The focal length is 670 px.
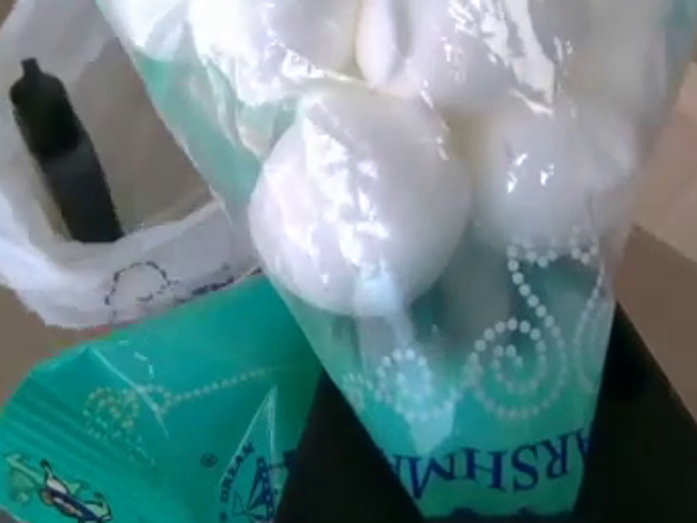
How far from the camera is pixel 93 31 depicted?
50.4 centimetres

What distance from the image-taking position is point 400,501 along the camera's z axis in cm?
7.2

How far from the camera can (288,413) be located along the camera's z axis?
0.316 ft

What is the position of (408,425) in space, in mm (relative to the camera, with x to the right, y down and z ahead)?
(6, 17, 70)

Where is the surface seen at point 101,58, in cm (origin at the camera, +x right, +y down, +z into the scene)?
(-19.3, -16.0, 53.5)

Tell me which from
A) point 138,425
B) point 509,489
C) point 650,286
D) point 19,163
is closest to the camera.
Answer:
point 509,489

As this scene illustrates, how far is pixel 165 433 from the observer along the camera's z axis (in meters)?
0.092

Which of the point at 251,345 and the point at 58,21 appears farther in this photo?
the point at 58,21

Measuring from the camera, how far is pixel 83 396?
89 mm

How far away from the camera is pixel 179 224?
1.401ft

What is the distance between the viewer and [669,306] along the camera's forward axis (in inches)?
21.89

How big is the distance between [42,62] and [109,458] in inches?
17.85

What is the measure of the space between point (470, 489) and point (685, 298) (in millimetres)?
563

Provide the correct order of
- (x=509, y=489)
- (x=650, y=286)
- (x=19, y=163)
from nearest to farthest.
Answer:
1. (x=509, y=489)
2. (x=19, y=163)
3. (x=650, y=286)

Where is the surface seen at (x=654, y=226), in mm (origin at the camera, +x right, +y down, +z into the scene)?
(261, -29, 548)

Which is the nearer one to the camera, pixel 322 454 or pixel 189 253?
pixel 322 454

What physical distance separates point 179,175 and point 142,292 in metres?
0.168

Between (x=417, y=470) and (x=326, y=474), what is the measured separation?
0.033 ft

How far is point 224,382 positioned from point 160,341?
0.011 metres

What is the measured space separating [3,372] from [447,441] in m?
0.462

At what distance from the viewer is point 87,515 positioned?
0.301 feet

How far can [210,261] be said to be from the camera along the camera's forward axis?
1.444ft

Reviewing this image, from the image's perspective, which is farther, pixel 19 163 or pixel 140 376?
pixel 19 163
